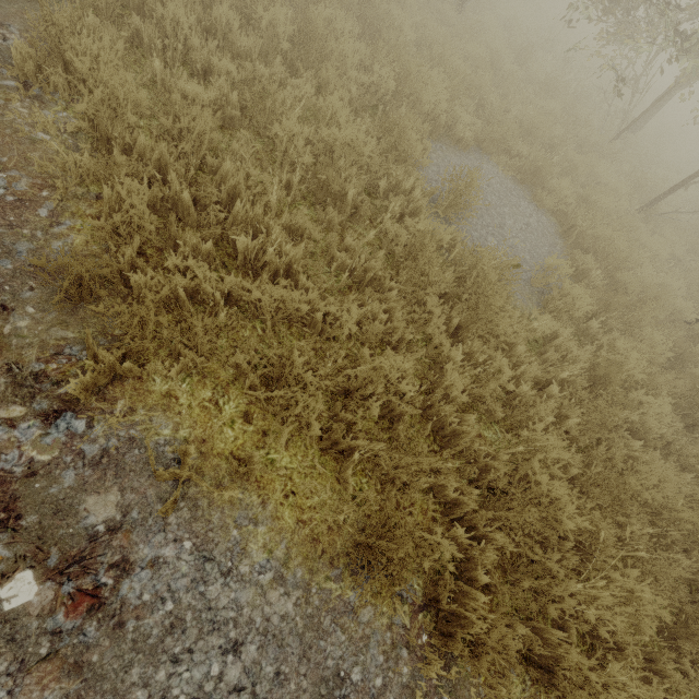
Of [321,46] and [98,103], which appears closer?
[98,103]

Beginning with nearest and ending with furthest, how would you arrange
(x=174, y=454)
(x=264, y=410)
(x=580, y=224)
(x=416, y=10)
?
(x=174, y=454) → (x=264, y=410) → (x=580, y=224) → (x=416, y=10)

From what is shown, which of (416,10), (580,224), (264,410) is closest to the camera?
(264,410)

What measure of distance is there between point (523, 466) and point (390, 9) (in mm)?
8271

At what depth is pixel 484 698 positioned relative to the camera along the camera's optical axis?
8.12 ft

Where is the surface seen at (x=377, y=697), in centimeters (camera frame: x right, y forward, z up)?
(18, 224, -223)

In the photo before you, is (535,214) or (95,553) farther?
(535,214)

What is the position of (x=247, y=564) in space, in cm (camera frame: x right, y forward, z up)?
(-65, 224, -137)

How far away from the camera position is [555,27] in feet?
46.3

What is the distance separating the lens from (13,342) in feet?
7.18

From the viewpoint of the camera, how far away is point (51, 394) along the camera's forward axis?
2160 mm

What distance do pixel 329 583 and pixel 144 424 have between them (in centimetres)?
165

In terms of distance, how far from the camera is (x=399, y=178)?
4.41m

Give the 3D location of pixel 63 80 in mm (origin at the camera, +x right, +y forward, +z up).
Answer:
(-2479, 3033, 2337)

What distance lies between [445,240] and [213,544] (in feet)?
11.7

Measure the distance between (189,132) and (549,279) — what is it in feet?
16.2

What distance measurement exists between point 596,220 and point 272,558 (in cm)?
769

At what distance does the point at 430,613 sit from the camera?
103 inches

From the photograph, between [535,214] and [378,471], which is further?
[535,214]

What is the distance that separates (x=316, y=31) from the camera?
4.54m

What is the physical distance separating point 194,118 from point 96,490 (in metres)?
3.27

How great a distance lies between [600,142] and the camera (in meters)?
9.53

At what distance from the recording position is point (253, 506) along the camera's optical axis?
240cm
